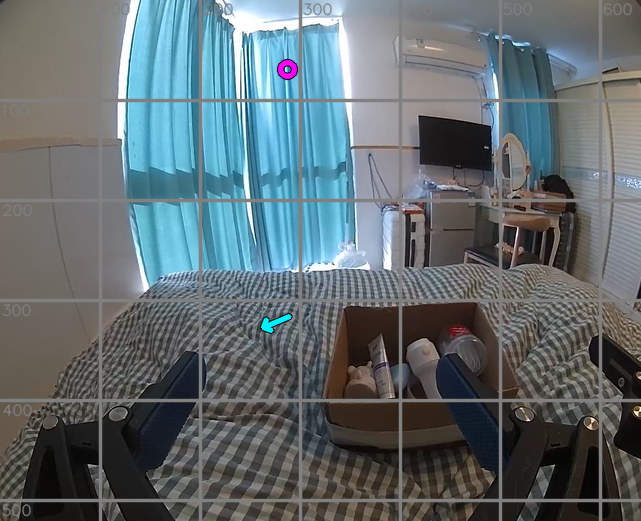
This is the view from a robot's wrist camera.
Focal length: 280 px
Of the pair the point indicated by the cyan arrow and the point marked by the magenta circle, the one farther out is the point marked by the magenta circle.
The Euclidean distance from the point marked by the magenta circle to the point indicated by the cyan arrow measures 248.9 centimeters.
